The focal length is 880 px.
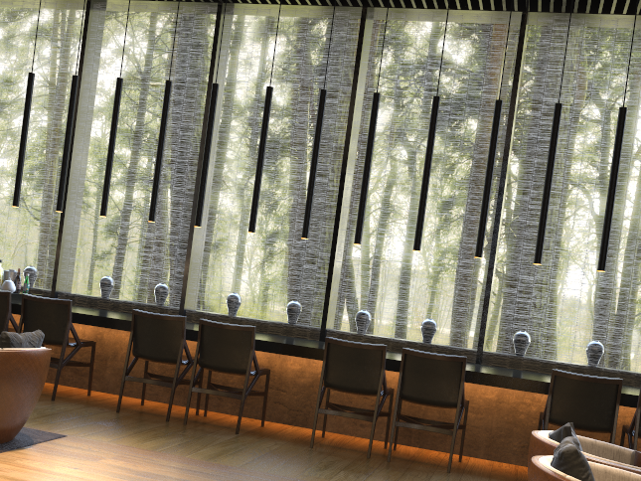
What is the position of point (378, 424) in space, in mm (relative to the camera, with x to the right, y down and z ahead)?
(472, 1510, 7155)

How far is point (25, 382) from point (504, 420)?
3.77 metres

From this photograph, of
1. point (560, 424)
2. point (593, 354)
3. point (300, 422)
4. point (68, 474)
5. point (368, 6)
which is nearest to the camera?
point (68, 474)

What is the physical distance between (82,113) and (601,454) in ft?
22.5

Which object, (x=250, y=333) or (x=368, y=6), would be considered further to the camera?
(x=368, y=6)

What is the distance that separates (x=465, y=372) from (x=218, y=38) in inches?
174

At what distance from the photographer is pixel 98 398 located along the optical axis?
7397 mm

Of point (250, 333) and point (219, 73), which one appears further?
point (219, 73)

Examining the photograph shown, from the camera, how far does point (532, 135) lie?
8.33 meters

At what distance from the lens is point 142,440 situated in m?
5.79

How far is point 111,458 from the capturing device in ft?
16.8

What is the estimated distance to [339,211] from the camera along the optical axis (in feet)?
28.3

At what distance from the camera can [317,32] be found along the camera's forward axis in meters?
8.89

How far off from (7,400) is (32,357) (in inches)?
11.2

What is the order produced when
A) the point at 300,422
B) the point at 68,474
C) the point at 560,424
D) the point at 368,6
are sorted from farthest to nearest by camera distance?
the point at 368,6
the point at 300,422
the point at 560,424
the point at 68,474

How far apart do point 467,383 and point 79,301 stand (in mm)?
4394

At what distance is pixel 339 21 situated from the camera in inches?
883

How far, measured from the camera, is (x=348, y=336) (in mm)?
8554

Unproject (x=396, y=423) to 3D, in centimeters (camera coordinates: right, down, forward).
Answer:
(55, 133, 632)

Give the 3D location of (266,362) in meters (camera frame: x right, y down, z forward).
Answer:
(-0.46, 1.04, 7.41)

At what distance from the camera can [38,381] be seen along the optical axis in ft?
16.6

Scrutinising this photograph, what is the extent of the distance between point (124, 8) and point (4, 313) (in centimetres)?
382

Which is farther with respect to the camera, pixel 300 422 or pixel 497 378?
pixel 300 422
